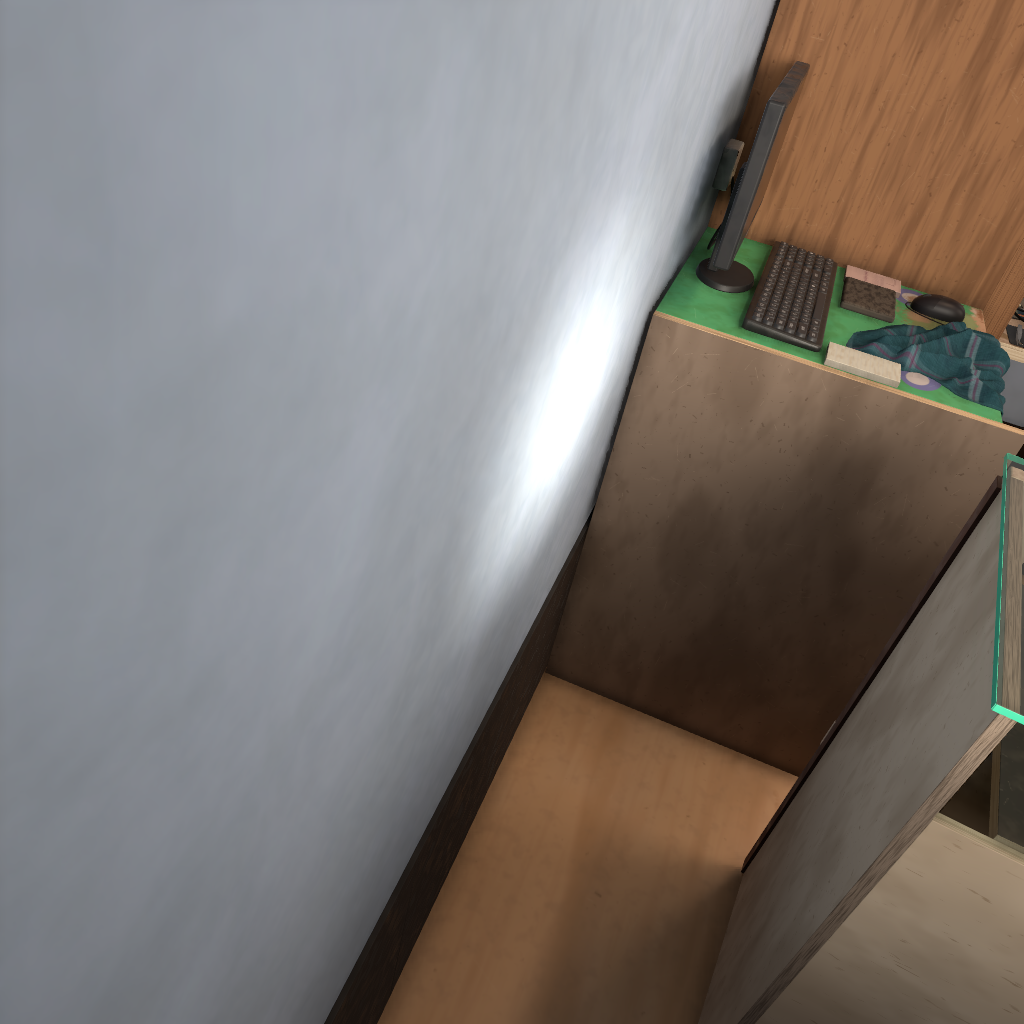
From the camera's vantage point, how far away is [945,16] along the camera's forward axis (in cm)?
149.6

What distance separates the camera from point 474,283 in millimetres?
527

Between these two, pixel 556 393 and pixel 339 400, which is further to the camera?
pixel 556 393

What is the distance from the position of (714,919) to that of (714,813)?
0.229m

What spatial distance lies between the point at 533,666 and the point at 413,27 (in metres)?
1.459

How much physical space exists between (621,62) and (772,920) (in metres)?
1.133

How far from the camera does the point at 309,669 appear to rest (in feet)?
1.628

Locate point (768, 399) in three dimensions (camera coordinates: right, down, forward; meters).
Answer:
(0.431, -0.189, 1.450)

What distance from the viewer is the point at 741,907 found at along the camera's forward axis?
60.06 inches

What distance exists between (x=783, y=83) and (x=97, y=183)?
1.406 metres

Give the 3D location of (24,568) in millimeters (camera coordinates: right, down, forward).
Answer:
(-137, 16, 242)

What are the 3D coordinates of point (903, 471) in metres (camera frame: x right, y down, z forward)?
(0.651, -0.067, 1.435)

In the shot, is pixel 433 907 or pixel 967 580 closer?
pixel 967 580

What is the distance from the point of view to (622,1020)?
4.752 ft

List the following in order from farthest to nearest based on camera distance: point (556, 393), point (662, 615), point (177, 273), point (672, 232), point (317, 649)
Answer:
1. point (662, 615)
2. point (672, 232)
3. point (556, 393)
4. point (317, 649)
5. point (177, 273)

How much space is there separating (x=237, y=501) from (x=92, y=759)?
0.108m

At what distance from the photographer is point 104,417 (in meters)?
0.251

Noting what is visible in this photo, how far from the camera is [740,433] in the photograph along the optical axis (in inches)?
59.14

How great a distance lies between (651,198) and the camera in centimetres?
105.3

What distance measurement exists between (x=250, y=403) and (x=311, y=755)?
30.8 centimetres

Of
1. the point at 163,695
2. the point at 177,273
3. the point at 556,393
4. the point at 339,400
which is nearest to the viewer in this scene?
the point at 177,273

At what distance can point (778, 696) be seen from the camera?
1798 mm
